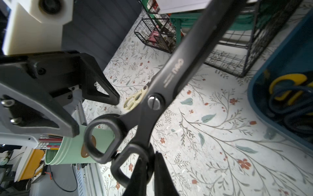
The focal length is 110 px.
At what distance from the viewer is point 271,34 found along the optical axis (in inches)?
8.68

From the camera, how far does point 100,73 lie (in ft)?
0.508

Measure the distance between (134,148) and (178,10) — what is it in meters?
0.222

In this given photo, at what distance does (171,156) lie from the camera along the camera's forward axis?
0.261 metres

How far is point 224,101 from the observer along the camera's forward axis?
23.7cm

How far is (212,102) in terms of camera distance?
0.824ft

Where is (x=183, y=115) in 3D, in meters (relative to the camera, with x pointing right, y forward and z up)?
(0.081, 0.278, -0.046)

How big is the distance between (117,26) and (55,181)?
815 millimetres

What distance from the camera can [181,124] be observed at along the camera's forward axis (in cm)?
27.4

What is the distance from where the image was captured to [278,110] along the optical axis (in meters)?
0.168

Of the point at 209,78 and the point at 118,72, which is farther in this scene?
the point at 118,72

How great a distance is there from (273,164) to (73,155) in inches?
16.65

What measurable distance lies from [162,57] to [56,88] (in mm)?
328

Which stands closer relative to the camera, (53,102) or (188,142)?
(53,102)

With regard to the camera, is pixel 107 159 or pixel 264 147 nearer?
pixel 107 159

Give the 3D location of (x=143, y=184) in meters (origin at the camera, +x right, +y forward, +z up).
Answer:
(-0.005, 0.062, -0.046)

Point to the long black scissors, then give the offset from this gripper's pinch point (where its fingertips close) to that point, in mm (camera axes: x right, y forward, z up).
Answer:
(170, 73), offset (4, -40, 62)

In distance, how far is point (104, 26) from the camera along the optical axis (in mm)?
613
